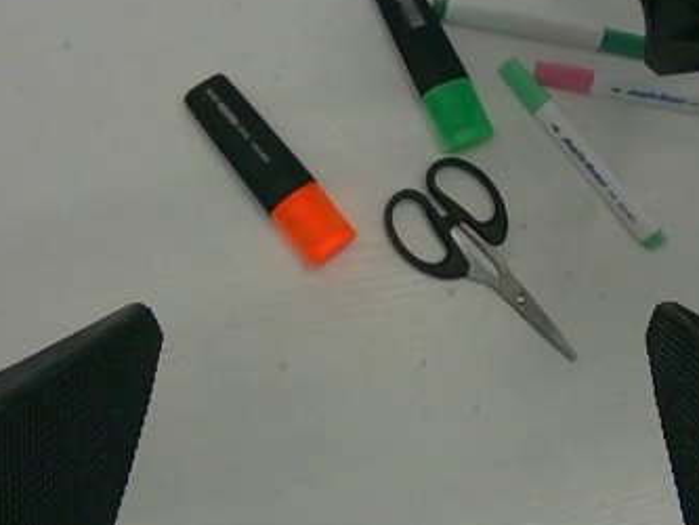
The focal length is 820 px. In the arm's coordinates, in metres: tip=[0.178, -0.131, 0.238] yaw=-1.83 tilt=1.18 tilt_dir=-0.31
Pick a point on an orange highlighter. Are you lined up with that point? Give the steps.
Orange highlighter: at (269, 166)
Where the gripper would land if it went straight down: (344, 448)
Offset right in the image ≈ -0.040 m
Offset up in the image ≈ 0.125 m
Image right, in the arm's axes = (cos(yaw), sin(yaw)) = (cos(-1.83), sin(-1.83)) = (-0.256, -0.967)
Image up, in the arm's axes = (-sin(yaw), cos(yaw)) = (0.967, -0.256)
Move = offset right · image right + offset up · image up = -0.040 · (-0.256, -0.967) + 0.125 · (0.967, -0.256) = (0.131, 0.007) m
Target = tip + move = (0.178, -0.131) + (0.131, 0.007) = (0.309, -0.124) m
Length of the move = √(0.131² + 0.007²) = 0.131 m
Lined up (within 0.02 m)? 0.131 ≥ 0.02, so no
